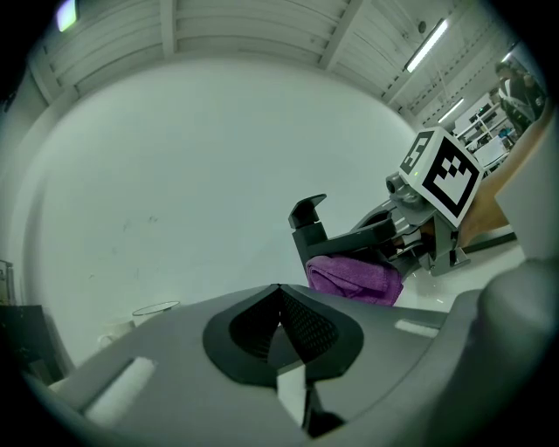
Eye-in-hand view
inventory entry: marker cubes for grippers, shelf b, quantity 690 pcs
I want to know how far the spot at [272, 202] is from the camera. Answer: approximately 27.2 centimetres
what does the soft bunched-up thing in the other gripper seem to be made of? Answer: it looks like it's made of some kind of fabric.
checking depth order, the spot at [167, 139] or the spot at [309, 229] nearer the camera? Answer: the spot at [309, 229]
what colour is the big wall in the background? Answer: the wall is white, with a slight greenish tint.
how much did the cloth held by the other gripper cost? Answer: i can't tell what the cloth cost from a photo.
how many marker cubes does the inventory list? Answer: 690 pcs
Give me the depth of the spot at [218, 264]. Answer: approximately 21.0 centimetres
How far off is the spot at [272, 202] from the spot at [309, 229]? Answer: approximately 11.1 centimetres
